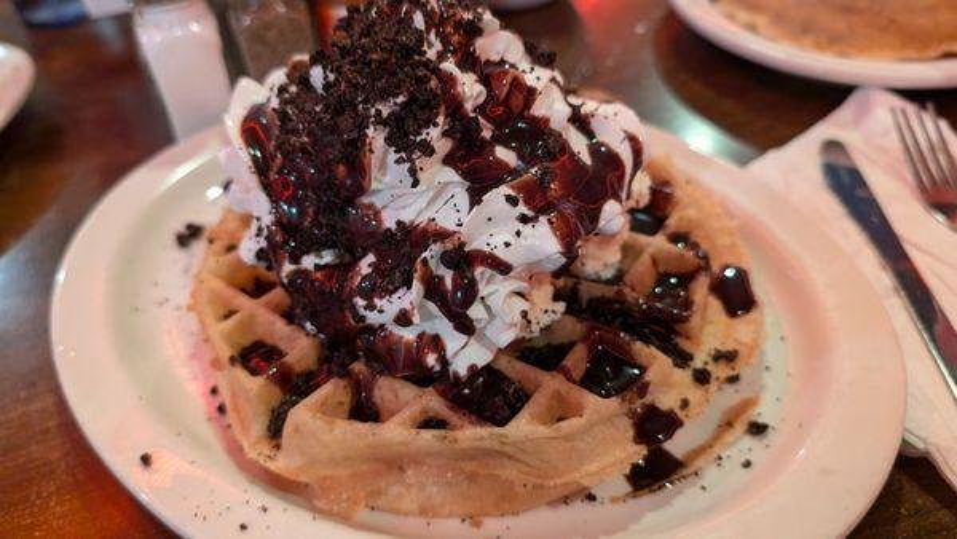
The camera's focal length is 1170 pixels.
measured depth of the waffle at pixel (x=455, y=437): 36.8 cm
